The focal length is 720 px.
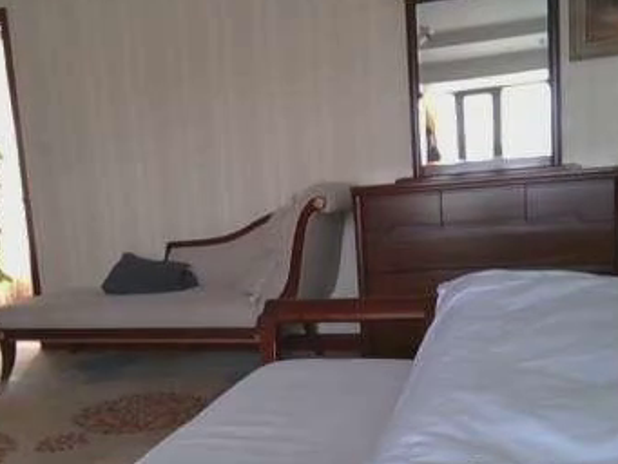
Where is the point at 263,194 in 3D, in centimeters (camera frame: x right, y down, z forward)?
(-25.1, -19.6, 391.1)

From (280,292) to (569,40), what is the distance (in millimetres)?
1773

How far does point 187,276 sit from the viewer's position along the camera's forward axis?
150.09 inches

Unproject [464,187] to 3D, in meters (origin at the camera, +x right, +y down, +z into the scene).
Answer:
(0.672, -0.187, 3.201)

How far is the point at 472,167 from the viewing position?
11.826 feet

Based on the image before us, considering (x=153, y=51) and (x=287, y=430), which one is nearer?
(x=287, y=430)

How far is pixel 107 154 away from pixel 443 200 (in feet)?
6.519

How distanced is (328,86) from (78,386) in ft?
6.437

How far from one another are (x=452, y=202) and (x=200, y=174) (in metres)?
1.467

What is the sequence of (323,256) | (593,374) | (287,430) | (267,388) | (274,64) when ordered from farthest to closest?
(274,64) → (323,256) → (267,388) → (287,430) → (593,374)

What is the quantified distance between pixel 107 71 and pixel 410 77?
1.695 m

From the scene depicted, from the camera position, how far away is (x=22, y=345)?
431.3 centimetres

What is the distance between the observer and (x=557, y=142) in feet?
11.464

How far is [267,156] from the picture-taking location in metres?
3.892

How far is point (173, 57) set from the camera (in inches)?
156.99

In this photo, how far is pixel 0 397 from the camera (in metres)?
3.192

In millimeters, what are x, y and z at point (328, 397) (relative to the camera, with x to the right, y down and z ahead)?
(39, 337, 1434)

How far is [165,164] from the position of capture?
4038 millimetres

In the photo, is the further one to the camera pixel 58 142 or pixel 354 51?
pixel 58 142

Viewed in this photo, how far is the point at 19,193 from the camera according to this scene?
4.623 meters

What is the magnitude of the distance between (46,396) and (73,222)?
1320 millimetres

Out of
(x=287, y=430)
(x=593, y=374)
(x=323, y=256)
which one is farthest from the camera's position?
(x=323, y=256)
